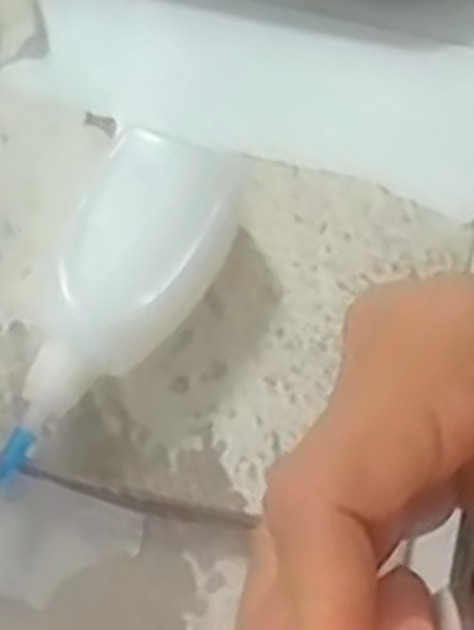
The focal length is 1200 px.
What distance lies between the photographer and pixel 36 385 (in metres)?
0.314

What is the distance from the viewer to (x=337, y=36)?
0.373 metres

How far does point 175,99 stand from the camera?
1.258 feet

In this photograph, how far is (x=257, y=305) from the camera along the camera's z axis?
34.5 centimetres

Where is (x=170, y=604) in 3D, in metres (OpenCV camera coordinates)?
(-0.018, 0.077, 0.314)

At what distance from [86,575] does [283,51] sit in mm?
172

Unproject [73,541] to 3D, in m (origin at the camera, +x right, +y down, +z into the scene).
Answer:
(-0.044, 0.061, 0.317)

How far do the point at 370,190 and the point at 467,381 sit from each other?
0.156 meters

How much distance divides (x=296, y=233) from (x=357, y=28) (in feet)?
0.228

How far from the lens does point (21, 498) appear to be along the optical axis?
0.318 metres

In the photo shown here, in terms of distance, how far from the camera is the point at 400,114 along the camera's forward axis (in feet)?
1.242

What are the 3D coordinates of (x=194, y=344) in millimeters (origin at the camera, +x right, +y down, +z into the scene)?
(-12, 9, 340)

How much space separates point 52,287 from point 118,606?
0.284 feet

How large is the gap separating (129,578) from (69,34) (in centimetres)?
17.2

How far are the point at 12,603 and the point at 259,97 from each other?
174 mm

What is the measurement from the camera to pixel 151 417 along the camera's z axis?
0.333 metres

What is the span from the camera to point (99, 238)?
31.7 centimetres

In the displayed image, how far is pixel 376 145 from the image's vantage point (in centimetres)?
38.3

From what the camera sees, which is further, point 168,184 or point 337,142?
point 337,142
